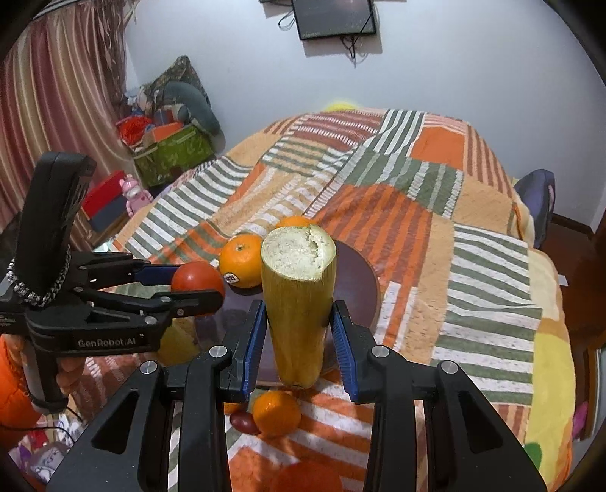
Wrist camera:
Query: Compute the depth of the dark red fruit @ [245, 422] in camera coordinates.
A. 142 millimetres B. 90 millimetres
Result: A
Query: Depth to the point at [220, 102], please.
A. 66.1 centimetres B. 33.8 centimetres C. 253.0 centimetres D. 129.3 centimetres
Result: D
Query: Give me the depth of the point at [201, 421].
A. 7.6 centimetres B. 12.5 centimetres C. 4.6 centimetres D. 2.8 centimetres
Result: C
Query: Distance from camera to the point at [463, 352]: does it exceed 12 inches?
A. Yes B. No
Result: B
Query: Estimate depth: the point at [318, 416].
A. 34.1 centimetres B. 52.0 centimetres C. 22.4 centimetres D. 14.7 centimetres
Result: D
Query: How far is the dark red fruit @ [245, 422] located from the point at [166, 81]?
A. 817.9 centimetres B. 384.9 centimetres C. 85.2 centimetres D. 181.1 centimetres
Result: D
